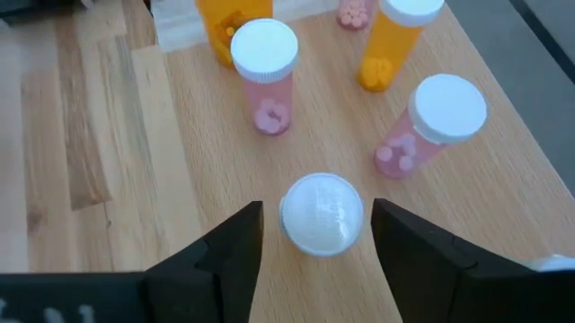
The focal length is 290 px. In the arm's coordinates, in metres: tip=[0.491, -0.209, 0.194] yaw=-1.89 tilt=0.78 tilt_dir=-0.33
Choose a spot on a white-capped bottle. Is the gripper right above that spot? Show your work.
White-capped bottle: at (321, 213)
Spot straight below the gripper: (319, 212)
Gap right in the image ≈ -0.001 m
Gap up in the image ≈ -0.006 m
Image right, in the arm's axes = (cos(yaw), sin(yaw)) = (cos(-1.89), sin(-1.89)) = (-0.314, -0.949)
Image up, in the arm's axes = (-sin(yaw), cos(yaw)) = (0.949, -0.314)
Move = gap right × image right + gap up × image up = -0.001 × (-0.314, -0.949) + (-0.006) × (0.949, -0.314) = (-0.005, 0.003) m
New position = tip + move = (0.491, -0.209) + (-0.005, 0.003) = (0.486, -0.206) m
Length of the move = √((-0.005)² + 0.003²) = 0.006 m
Lined up (within 0.02 m)? 0.006 < 0.02, so yes
